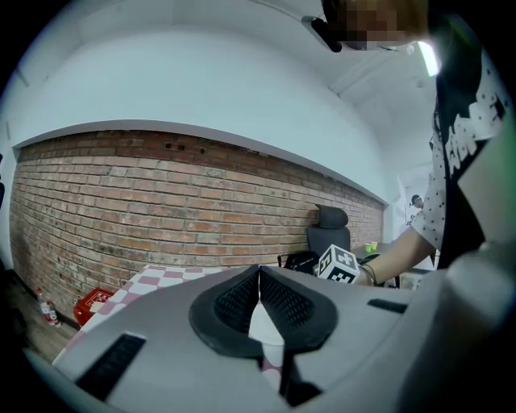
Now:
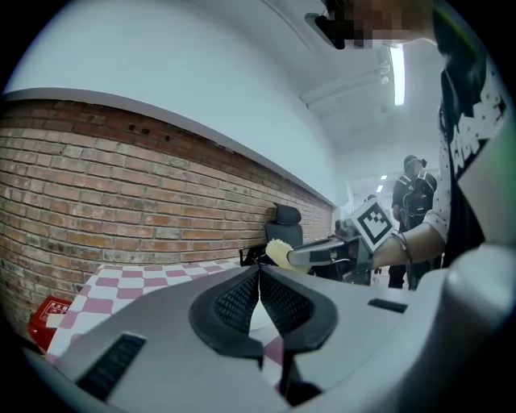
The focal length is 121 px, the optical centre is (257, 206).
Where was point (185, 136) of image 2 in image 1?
[219, 147]
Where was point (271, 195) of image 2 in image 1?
[312, 196]
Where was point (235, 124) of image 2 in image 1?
[264, 128]
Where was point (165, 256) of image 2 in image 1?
[206, 259]
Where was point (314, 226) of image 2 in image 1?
[363, 228]
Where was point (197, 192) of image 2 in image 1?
[234, 199]
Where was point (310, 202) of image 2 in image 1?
[357, 200]
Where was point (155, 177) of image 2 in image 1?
[195, 187]
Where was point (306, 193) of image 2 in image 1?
[353, 191]
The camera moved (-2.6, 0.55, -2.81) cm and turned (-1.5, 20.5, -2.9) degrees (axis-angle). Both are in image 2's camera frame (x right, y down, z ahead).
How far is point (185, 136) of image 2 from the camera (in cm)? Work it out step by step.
Match in image 1: (219, 147)
Lens distortion: too large to triangulate
Depth by eye ≈ 56.4 cm
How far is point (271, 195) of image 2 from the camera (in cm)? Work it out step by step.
Match in image 1: (312, 196)
Lens distortion: small
Without the rotation = (312, 196) rotated by (1.5, -20.5, 2.9) degrees = (266, 195)
Shift in x = 266 − 271 = -5 px, too small to triangulate
Depth by eye ≈ 105.0 cm
